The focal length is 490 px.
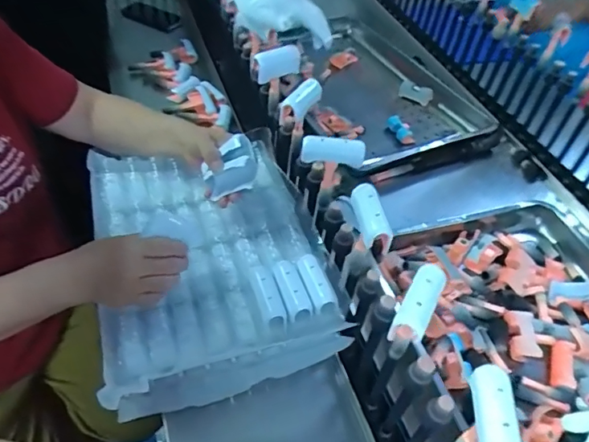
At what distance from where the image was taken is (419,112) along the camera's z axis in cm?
114.4

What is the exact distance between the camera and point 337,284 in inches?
25.51

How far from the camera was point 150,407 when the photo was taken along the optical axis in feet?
1.783

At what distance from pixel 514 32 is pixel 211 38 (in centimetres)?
65.9

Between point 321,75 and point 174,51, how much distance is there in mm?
346

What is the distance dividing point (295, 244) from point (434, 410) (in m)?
0.254

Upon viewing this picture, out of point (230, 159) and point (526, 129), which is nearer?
point (230, 159)

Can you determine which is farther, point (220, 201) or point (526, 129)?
point (526, 129)

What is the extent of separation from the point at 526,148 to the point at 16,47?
0.957 meters

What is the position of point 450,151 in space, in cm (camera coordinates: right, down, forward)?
(31.6, -14.1, 99.1)

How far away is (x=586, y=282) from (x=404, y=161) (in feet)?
1.245

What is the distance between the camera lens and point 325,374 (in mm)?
674

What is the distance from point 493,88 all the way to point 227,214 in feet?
2.581

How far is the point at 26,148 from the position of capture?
25.81 inches

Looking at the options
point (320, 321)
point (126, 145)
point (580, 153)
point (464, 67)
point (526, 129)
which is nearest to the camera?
point (320, 321)

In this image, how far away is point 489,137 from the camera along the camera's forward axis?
102.4cm

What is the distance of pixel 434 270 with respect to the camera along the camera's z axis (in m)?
0.466

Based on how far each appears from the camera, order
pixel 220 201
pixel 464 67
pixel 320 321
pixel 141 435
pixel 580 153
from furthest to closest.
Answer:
pixel 464 67, pixel 580 153, pixel 141 435, pixel 220 201, pixel 320 321

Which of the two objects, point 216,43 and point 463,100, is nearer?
point 216,43

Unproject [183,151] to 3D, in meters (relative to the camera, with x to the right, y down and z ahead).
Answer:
(-0.159, -0.100, 0.703)

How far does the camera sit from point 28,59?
0.668 m

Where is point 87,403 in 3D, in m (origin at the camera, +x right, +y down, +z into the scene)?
(-0.347, 0.306, 0.821)

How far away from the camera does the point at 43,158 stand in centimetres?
67.5
